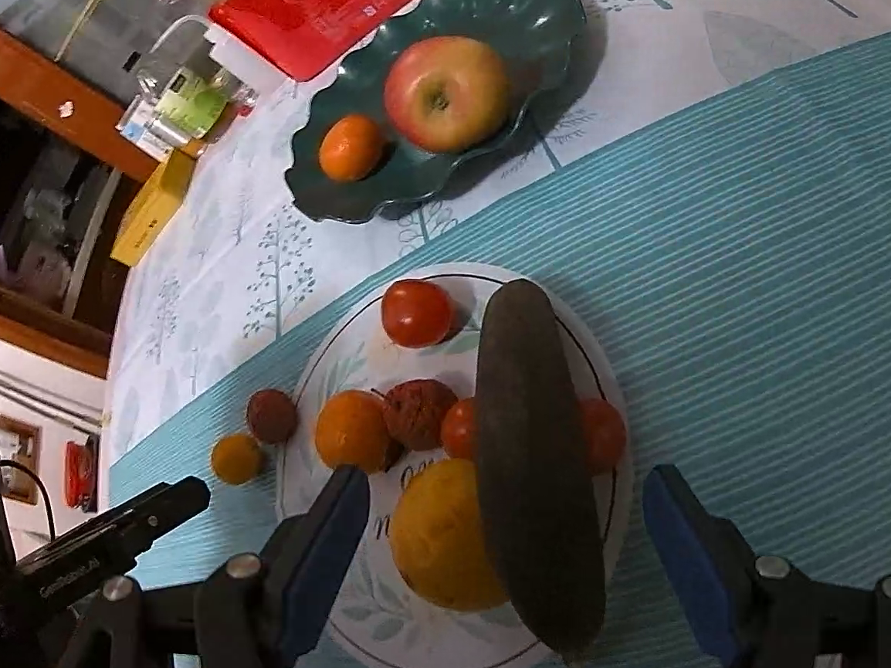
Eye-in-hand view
Prompt: What would you say the width of the dark long fruit near 536,491 is?
Response: About 32 mm.

Prompt: Which object, the tomato near 416,313 or the dark long fruit near 536,491, has more distance to the camera?
Response: The tomato.

Prompt: What distance separates the dark green scalloped plate near 527,14 from the red apple near 446,90?
Response: About 130 mm.

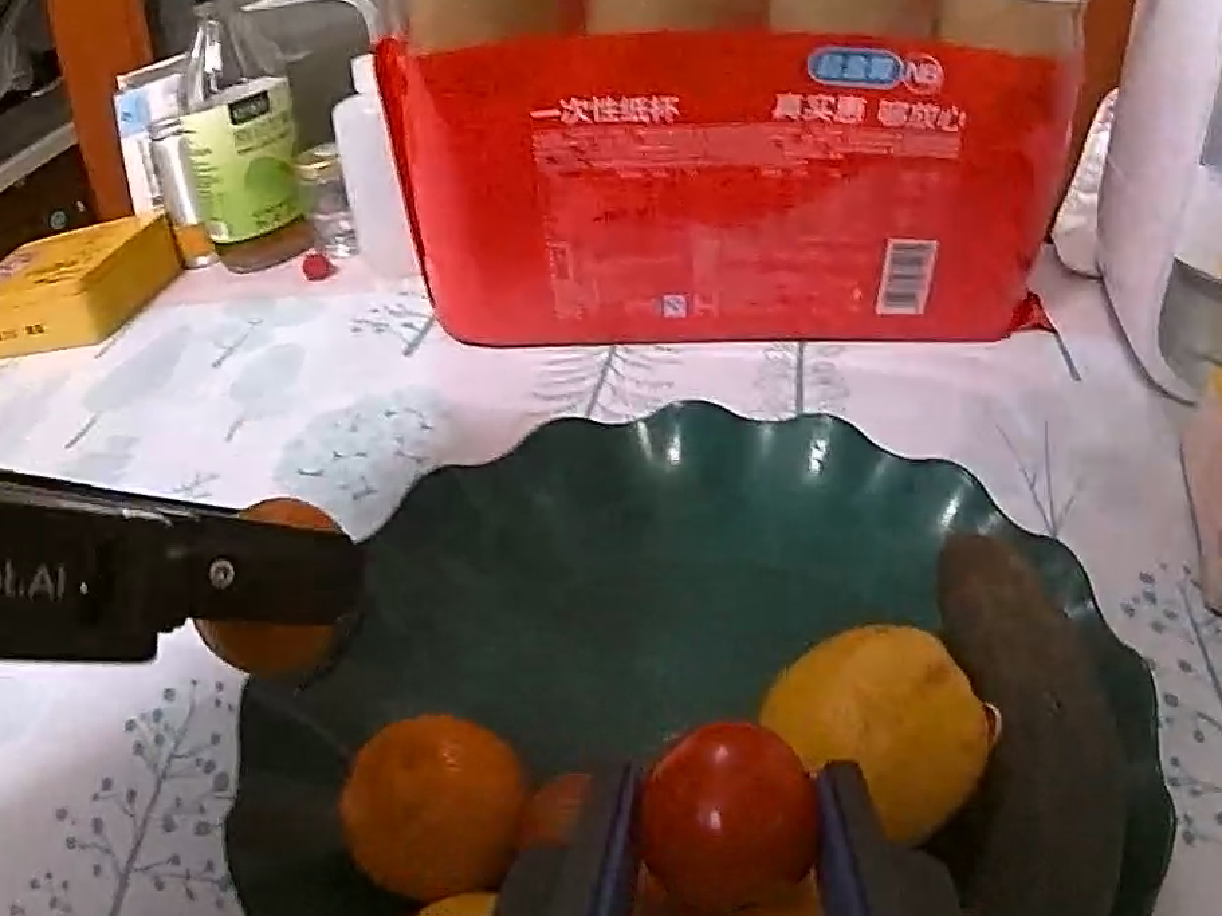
Prompt: What would you say the width of the small red tomato near 725,808 is?
Response: About 25 mm.

Prompt: Which object, the green plate near 605,589 or the small red tomato near 725,808, has more distance to the camera?
Response: The green plate.

Prompt: What distance separates the green plate near 605,589 from the small red tomato near 725,808?
Response: About 152 mm.

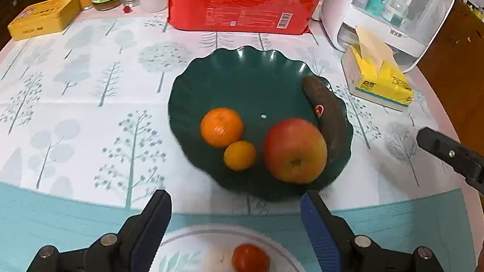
Prompt: What would you say the width of the red-orange apple near 294,143 is?
Response: About 66 mm.

Prompt: Which object, the red fruit near 250,261 or the red-orange apple near 294,143, has more distance to the camera?
Response: The red-orange apple.

Prompt: What distance separates the dark green scalloped plate near 254,82 from the red fruit near 250,261?
Response: About 244 mm.

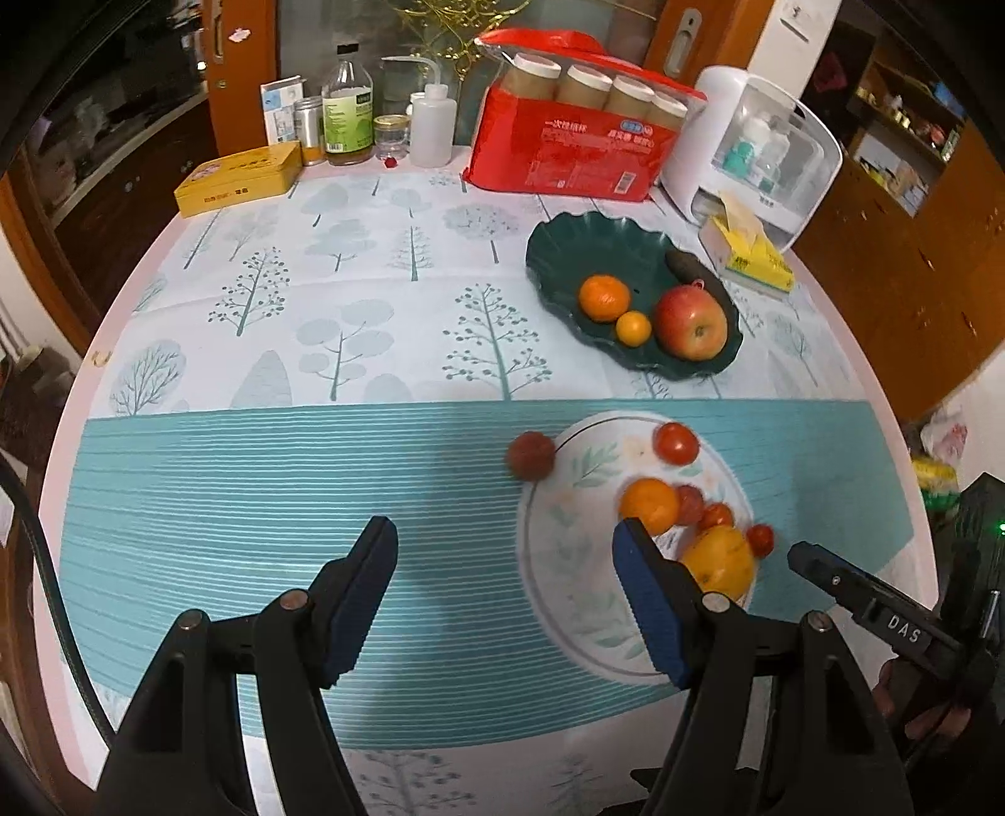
Prompt: Which object, the brown wrinkled round fruit near 532,451 or the white appliance near 730,148, has more distance to the camera?
Response: The white appliance.

Prompt: What distance separates the white plate near 566,516 from the white appliance near 730,148?
Response: About 684 mm.

